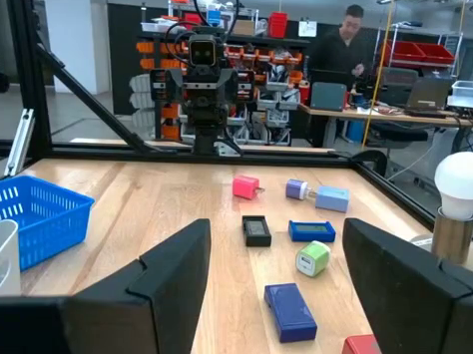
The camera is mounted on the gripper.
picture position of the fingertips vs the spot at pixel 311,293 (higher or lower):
Higher
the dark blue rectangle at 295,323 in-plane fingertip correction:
Right by 1.3 inches, down by 6.7 inches
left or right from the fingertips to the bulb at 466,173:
Right
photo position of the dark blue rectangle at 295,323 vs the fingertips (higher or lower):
Lower
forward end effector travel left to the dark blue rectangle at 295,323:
5.0 inches
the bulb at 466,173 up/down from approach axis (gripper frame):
Down by 2.5 inches
